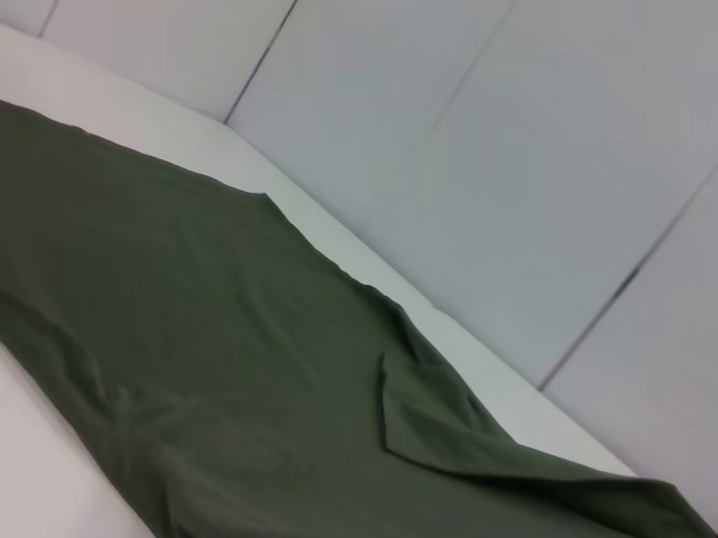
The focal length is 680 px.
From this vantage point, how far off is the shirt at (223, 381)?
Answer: 42.5 cm.
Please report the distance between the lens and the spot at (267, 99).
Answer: 129.1 cm.
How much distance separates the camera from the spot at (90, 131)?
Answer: 73.6 cm.
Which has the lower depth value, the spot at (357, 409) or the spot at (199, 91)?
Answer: The spot at (357, 409).
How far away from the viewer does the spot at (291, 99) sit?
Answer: 126.1 cm.
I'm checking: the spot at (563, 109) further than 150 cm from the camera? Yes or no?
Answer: No.
